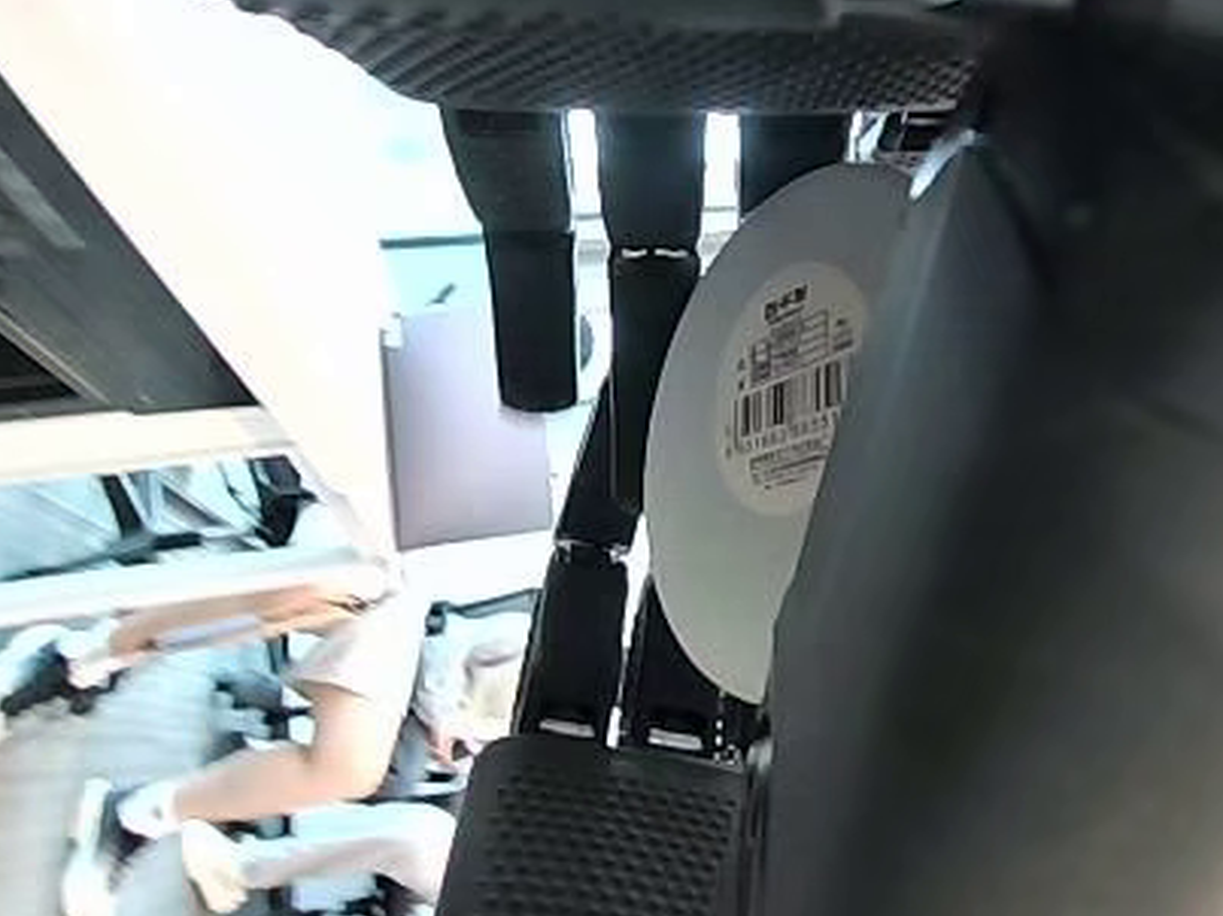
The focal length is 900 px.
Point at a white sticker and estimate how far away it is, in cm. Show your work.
Pixel: (799, 329)
Opposite edges: (748, 505), (817, 263)
Span in pixels = sqrt((817 - 748)^2 + (505 - 263)^2) = 252 px
Actual span ≈ 2.7 cm
Distance from the camera = focal length * actual span / span in pixels = 900 * 2.7 / 252 = 9.6 cm
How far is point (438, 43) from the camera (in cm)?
7.1
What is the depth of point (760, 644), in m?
0.09
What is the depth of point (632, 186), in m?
0.14
